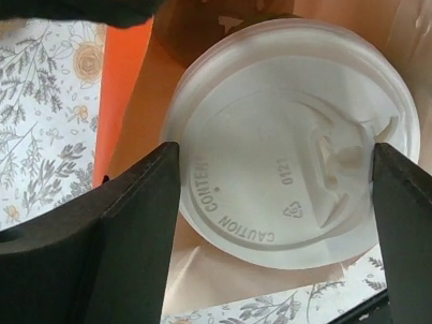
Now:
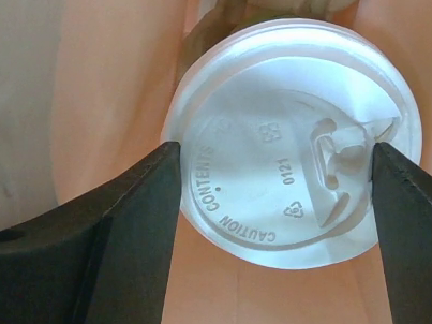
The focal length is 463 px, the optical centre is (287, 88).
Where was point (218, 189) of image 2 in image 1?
moved
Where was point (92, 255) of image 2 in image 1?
on the gripper
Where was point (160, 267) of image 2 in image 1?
on the gripper
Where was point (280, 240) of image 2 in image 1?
moved
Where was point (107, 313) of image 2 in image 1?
on the gripper
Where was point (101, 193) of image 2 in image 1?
on the gripper
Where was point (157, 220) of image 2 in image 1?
on the gripper
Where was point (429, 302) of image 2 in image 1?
on the gripper
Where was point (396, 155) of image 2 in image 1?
on the gripper
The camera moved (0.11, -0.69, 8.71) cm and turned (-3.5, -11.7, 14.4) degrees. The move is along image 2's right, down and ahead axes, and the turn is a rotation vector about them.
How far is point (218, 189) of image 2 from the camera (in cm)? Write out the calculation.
Same point in image 1: it moved, so can't triangulate
Depth by eye ~ 14.7 cm
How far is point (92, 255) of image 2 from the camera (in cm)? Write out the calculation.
Same point in image 1: it moves with the camera, so can't triangulate
Depth by eye ~ 7.5 cm
